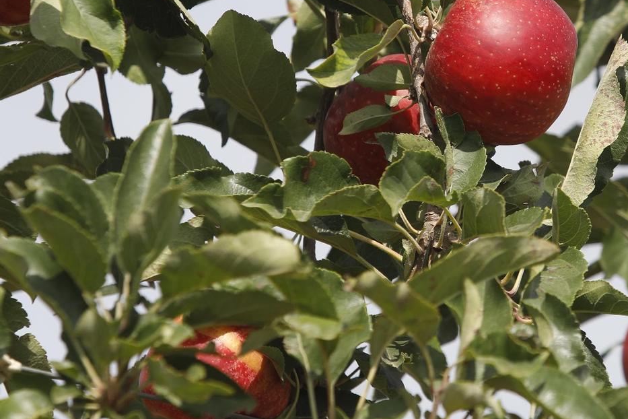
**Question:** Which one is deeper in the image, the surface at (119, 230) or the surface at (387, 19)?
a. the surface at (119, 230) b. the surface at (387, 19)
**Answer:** b. the surface at (387, 19)

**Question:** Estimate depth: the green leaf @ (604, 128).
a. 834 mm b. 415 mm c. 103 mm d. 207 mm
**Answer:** a. 834 mm

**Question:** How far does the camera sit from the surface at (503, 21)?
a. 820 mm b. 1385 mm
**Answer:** a. 820 mm

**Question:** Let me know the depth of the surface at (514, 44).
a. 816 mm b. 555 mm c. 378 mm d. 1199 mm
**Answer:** a. 816 mm

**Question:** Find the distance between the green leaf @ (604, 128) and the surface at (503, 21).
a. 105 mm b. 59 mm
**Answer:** b. 59 mm

